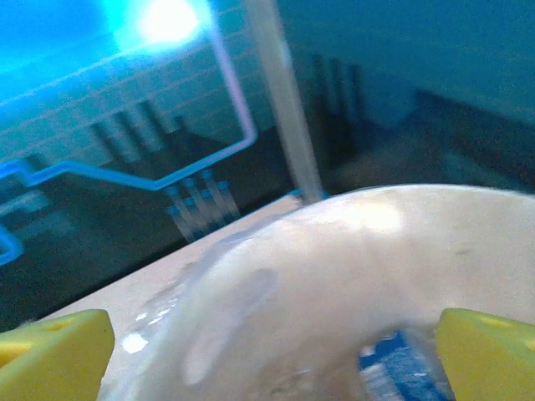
* **the bin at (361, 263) L/R of the fingertips:** Right
